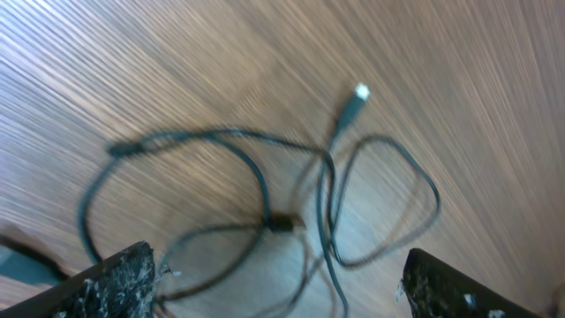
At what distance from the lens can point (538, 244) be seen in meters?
0.40

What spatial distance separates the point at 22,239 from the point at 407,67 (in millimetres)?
281

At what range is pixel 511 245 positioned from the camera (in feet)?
1.22

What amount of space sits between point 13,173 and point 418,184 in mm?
297

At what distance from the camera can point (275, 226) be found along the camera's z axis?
8.80 inches

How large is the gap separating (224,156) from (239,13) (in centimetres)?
8.8

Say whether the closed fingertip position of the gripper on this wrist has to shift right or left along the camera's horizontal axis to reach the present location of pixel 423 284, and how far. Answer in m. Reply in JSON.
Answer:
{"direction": "right", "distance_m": 0.042}

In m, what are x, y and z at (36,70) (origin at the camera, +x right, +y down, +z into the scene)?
(-0.123, -0.045, 0.142)

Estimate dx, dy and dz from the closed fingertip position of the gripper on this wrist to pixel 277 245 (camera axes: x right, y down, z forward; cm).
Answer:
(-0.3, 3.5, 13.5)

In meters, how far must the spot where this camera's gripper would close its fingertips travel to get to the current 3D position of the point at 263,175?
0.11

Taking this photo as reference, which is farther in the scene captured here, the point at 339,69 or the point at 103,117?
the point at 339,69

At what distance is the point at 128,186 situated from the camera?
6.89 inches

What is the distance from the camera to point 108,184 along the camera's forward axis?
170 mm

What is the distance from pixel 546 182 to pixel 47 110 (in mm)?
498

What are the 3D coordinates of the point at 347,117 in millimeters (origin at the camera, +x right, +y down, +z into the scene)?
(48, -32, 216)

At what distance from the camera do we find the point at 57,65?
0.14m

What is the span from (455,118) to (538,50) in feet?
0.37

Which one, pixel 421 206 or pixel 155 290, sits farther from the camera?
pixel 421 206

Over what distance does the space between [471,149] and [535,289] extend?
332 mm

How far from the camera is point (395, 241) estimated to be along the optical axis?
28.3cm

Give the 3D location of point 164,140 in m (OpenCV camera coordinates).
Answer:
(-0.072, -0.012, 0.174)

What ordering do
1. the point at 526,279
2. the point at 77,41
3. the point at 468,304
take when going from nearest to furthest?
the point at 468,304 < the point at 77,41 < the point at 526,279

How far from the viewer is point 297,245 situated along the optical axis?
23.8cm

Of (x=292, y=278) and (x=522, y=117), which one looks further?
(x=522, y=117)

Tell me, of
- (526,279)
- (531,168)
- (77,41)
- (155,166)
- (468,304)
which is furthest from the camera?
(526,279)

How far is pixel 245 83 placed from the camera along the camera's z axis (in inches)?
7.17

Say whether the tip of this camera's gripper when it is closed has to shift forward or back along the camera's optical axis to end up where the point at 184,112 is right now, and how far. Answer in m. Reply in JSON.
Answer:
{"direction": "forward", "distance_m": 0.078}
